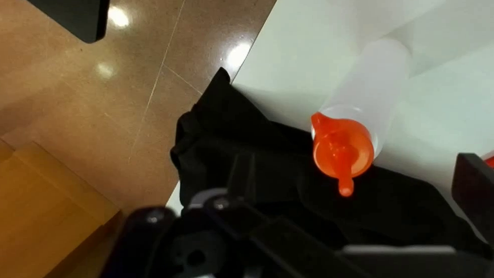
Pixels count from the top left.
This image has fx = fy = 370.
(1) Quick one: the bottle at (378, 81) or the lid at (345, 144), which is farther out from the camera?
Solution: The bottle
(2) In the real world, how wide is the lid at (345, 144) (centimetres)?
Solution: 4.2 centimetres
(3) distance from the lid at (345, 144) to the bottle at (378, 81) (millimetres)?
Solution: 82 millimetres
